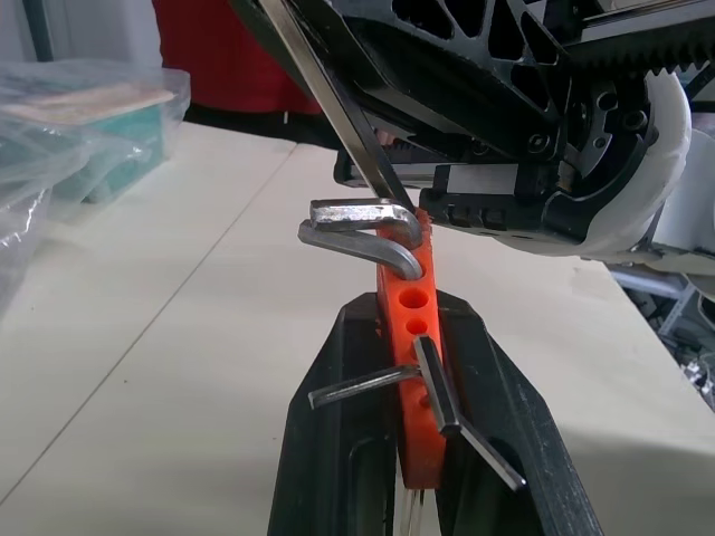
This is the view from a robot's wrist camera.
In camera coordinates, the hex key holder at (412,336) has a depth of 6.7 centimetres.
The surface at (606,293) sits 43.3 centimetres from the camera.
When the surface at (32,184) and the surface at (53,419) are compared by camera distance, the farther is the surface at (32,184).
The distance between the lens and the surface at (667,91) is 10.1 centimetres.
The camera sees the surface at (331,105) at a depth of 6.8 centimetres.
